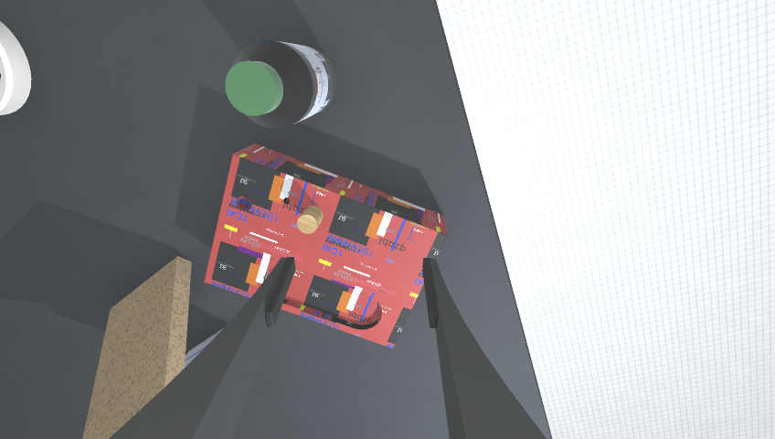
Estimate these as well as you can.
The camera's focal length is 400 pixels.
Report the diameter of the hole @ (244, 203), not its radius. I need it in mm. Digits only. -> 13
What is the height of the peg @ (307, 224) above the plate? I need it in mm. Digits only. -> 21
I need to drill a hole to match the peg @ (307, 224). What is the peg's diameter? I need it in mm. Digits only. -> 16
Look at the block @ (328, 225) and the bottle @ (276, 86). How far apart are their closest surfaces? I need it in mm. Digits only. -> 39
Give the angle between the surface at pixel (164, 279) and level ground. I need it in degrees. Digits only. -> 57
